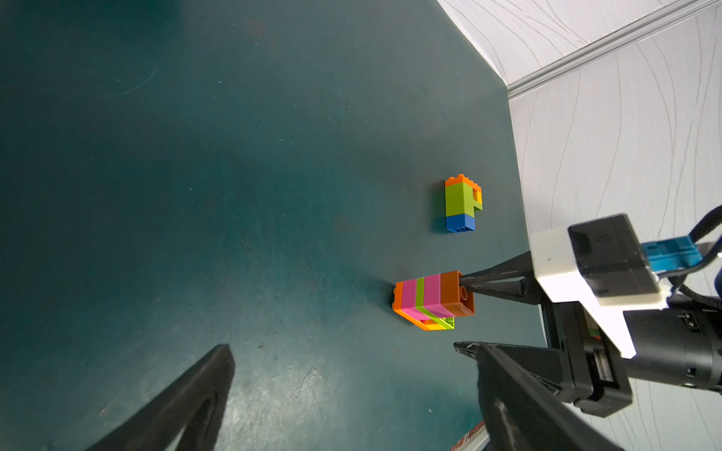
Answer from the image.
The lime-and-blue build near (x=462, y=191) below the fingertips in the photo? No.
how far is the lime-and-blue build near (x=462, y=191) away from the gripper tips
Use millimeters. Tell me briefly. About 335 millimetres straight-line.
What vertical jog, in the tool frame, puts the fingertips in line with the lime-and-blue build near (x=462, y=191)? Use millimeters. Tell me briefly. Shift 48 millimetres down.
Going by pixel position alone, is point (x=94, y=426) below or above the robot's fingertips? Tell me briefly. In the image, point (x=94, y=426) is below the robot's fingertips.
